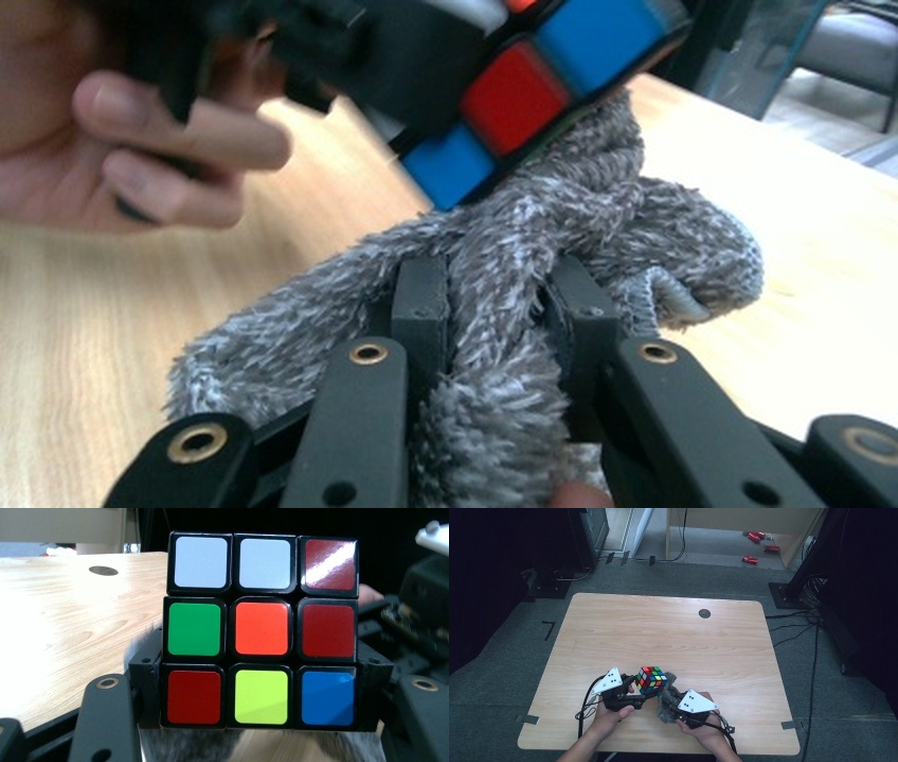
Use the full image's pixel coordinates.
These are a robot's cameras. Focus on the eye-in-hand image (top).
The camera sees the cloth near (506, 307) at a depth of 7.9 centimetres.
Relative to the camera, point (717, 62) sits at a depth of 124.4 centimetres.
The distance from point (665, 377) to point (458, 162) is 5.3 centimetres.
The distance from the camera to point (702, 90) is 129.7 centimetres.
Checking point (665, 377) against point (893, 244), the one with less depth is point (665, 377).
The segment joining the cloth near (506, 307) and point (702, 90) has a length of 148.7 centimetres.
